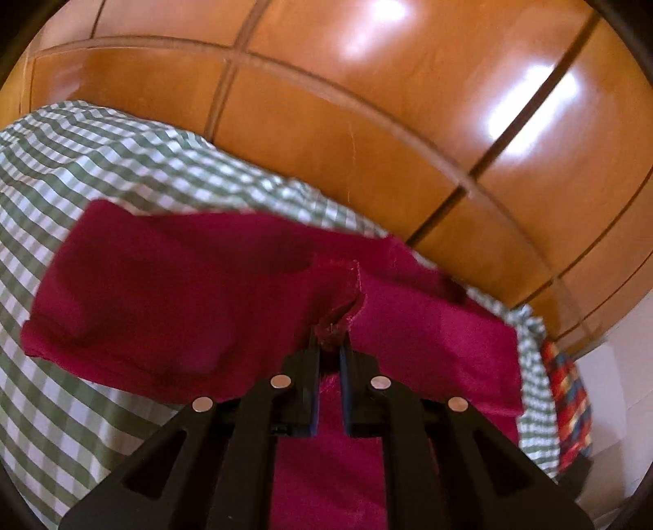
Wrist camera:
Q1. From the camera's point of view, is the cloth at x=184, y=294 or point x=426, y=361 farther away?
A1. point x=426, y=361

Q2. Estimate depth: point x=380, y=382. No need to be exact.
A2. 8 centimeters

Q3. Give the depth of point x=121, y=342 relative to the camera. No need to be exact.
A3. 11 centimeters

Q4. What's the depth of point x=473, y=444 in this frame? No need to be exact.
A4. 5 centimeters

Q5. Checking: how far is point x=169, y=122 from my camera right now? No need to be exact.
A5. 29 centimeters

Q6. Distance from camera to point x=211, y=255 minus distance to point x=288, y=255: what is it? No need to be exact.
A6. -3 centimeters

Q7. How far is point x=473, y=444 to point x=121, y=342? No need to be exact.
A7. 17 centimeters

